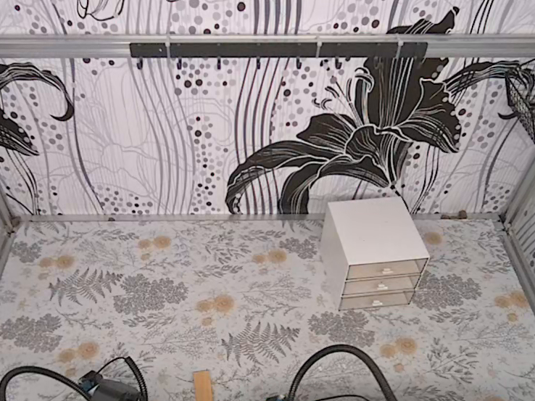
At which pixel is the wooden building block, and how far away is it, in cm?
(204, 385), 95.6 cm
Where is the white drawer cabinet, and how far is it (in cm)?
(375, 252), 98.1 cm
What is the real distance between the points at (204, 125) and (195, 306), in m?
0.37
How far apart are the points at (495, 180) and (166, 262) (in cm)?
76.6
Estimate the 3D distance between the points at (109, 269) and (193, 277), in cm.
18.3
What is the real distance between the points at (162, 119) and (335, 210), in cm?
39.7
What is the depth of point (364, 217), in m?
1.04
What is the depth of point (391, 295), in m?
1.06
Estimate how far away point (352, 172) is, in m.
1.17
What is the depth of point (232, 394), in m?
0.96
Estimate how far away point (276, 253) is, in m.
1.17
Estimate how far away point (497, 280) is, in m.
1.13
